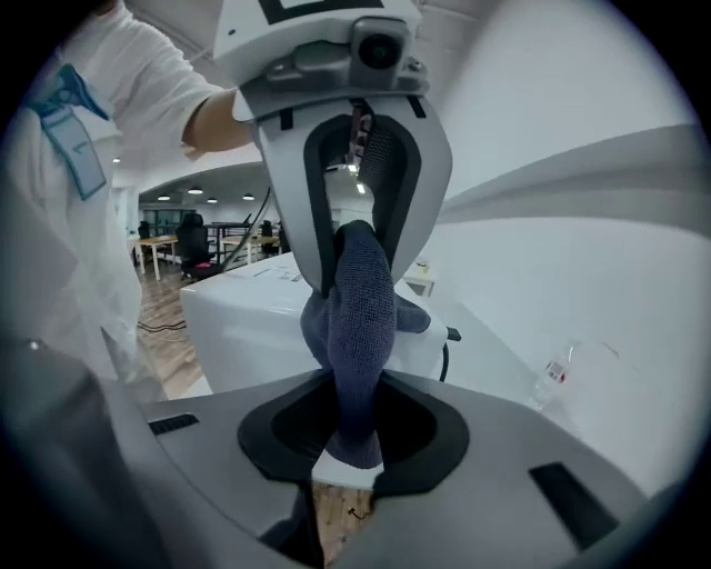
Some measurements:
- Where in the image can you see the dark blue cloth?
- [362, 323]
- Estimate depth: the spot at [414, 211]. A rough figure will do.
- About 3 in
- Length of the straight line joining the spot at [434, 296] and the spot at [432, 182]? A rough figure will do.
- About 63 in
